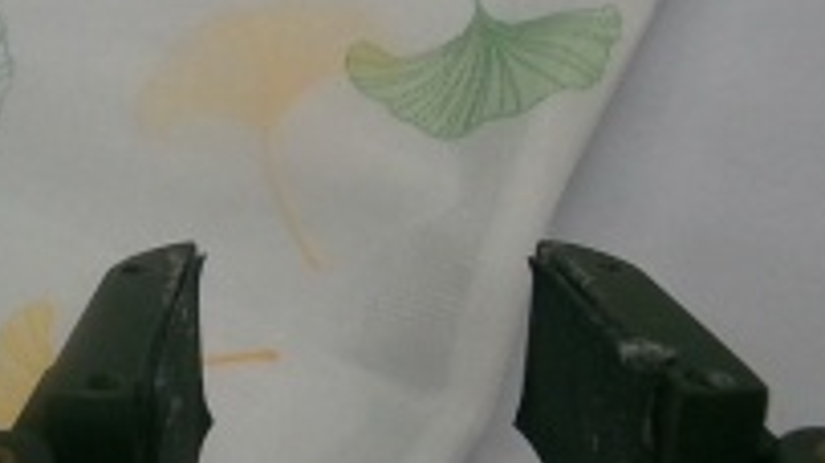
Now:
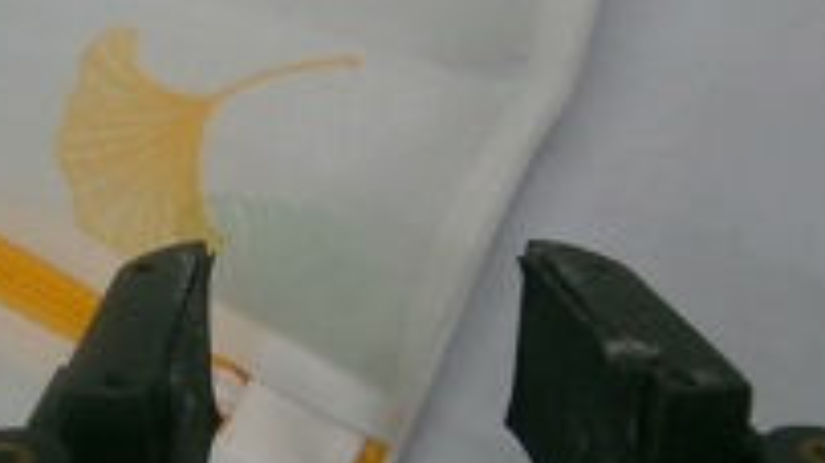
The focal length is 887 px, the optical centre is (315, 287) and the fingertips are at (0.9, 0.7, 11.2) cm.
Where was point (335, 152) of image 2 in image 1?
[249, 461]
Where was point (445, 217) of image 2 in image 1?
out of view
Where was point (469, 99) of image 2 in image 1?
[387, 412]
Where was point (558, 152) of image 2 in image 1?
out of view
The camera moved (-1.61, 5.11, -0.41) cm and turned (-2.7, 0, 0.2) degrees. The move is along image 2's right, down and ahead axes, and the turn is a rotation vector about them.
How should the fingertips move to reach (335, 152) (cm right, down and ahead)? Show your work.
In image 1: (249, 461)
Lens distortion: small
Without the rotation = (249, 461) rotated by (2.7, 0, -0.2) degrees = (250, 418)
Parallax in y = 418 - 152 = 266 px
Pixels from centre = 418 - 287 = 131 px
Depth = (focal length × move down - pixels from centre × move ahead) / parallax = (887 × 5.11 - 131 × (-0.41)) / 266 = (4532.57 - (-53.71)) / 266 = 4586.28 / 266 = 17.2 cm
Right of the camera = (x - centre x) × depth / focal length = (335 - 315) × 17.2 / 887 = 0.4 cm
Down from the camera = (y - centre y) × depth / focal length = (152 - 287) × 17.2 / 887 = -2.6 cm
Offset = (right, down, depth) - fingertips = (0.4, -2.6, 17.2) - (0.9, 0.7, 11.2) = (-0.5, -3.3, 6.0) cm
Would closing now pinch that exact spot? no
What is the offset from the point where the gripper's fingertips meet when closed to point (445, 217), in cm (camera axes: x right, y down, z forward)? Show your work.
In image 1: out of view, so can't triangulate
Estimated depth ≈ 16.2 cm
Right of the camera = (x - centre x) × depth / focal length = (445 - 315) × 16.2 / 887 = 2.4 cm
Down from the camera = (y - centre y) × depth / focal length = (217 - 287) × 16.2 / 887 = -1.3 cm
Offset = (right, down, depth) - fingertips = (2.4, -1.3, 16.2) - (0.9, 0.7, 11.2) = (1.5, -2.0, 5.0) cm
Would closing now pinch that exact spot? no
